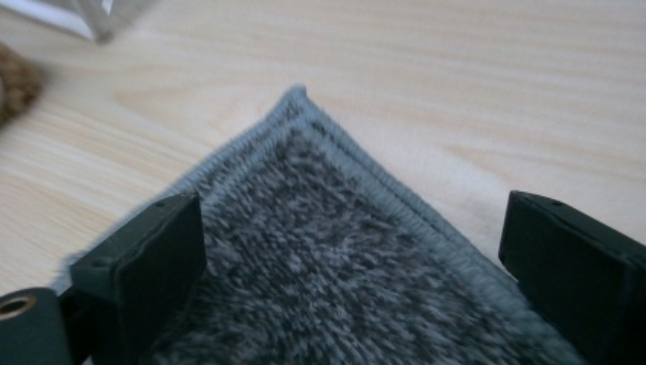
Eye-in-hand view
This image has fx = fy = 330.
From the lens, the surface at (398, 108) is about 14 centimeters away.
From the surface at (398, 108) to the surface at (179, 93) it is 10 centimeters.
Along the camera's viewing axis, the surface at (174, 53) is 18 centimeters out.
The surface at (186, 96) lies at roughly 16 centimeters from the camera.
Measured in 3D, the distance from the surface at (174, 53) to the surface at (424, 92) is 13 centimeters.
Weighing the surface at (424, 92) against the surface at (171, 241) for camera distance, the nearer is the surface at (171, 241).
